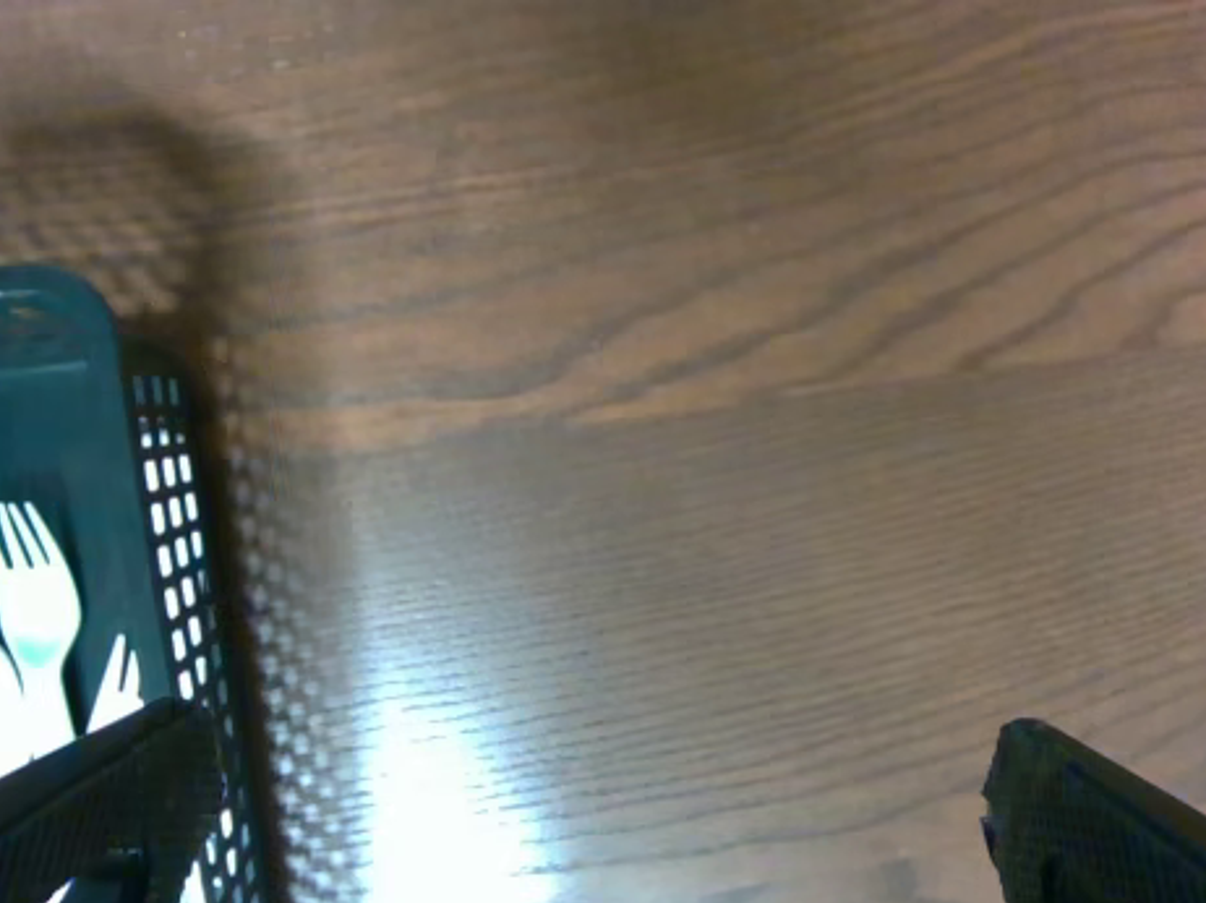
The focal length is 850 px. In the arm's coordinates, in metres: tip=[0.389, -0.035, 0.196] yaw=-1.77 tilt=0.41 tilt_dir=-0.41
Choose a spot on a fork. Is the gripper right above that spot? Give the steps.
Fork: at (37, 601)
Spot straight below the gripper: (543, 549)
Gap right in the picture: about -0.167 m
Gap up in the picture: about -0.015 m
Picture right, in the arm's axes = (cos(yaw), sin(yaw)) = (cos(-1.77), sin(-1.77)) = (-0.198, -0.980)
Picture up, in the arm's axes = (-sin(yaw), cos(yaw)) = (0.980, -0.198)
Move = gap right * picture right + gap up * picture up = -0.167 * (-0.198, -0.980) + (-0.015) * (0.980, -0.198) = (0.018, 0.167) m
New position = tip + move = (0.389, -0.035) + (0.018, 0.167) = (0.407, 0.132) m
Distance to move = sqrt(0.018^2 + 0.167^2) = 0.168 m
Lined up (within 0.02 m)? 0.168 >= 0.02, so no
